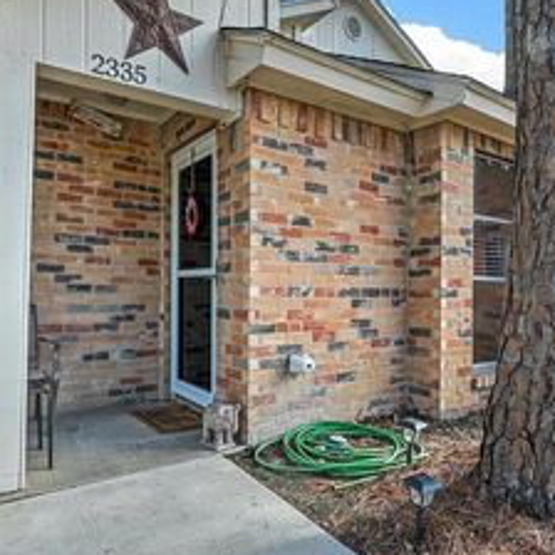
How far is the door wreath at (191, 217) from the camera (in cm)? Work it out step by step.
Edges: (193, 193), (191, 236)
Real size ≈ 38.1 cm
Apparent size = √((193 - 191)² + (236 - 193)²) = 43 px
Focal length ≈ 540 px
Distance from the camera = focal length × real size / apparent size = 540 × 38.1 / 43 = 478.5 cm
